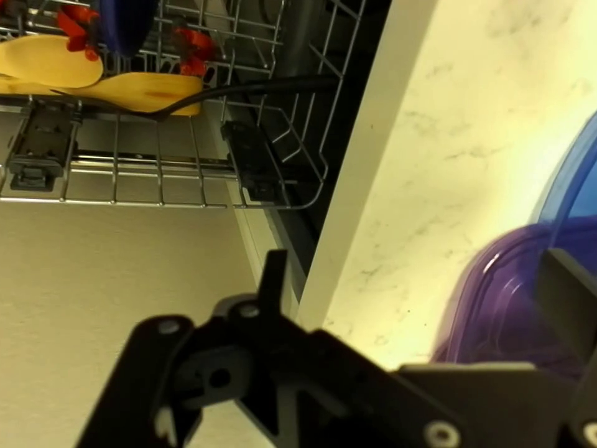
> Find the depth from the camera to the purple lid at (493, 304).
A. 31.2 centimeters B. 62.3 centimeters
A.
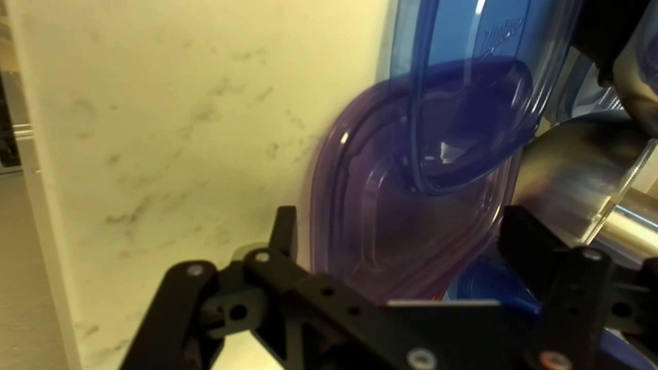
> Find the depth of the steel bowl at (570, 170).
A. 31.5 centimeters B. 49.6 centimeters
A.
